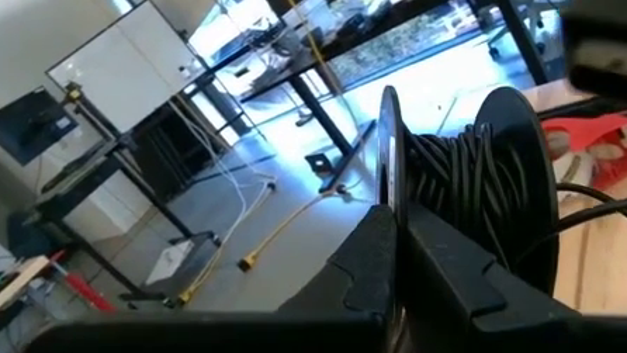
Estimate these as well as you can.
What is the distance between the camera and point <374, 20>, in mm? 1917 mm.
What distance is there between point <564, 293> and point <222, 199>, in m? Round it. 3.74 m.
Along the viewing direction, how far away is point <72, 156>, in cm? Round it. 296 cm.
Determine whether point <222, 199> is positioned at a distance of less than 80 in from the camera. No.
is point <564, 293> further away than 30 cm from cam Yes.
